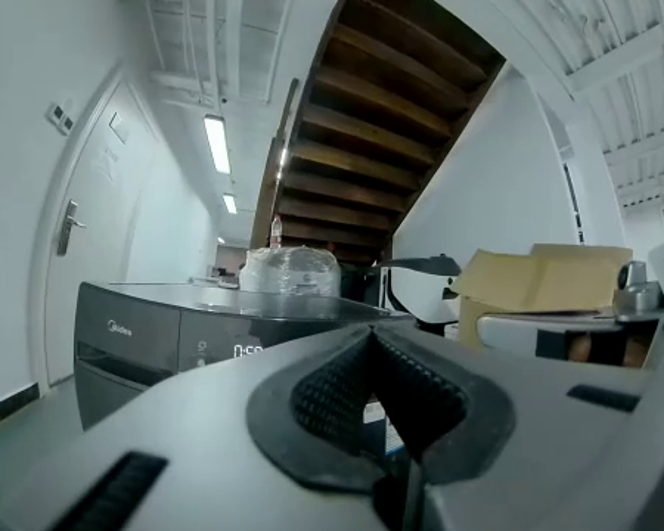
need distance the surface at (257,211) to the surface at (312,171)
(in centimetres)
Around 63.9 cm

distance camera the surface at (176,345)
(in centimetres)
Around 28.9 cm

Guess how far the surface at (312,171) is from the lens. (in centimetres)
Around 170.8 cm

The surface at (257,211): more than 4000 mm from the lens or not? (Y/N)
N

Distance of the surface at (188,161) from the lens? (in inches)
Around 102.2 in

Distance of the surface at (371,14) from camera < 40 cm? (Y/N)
N

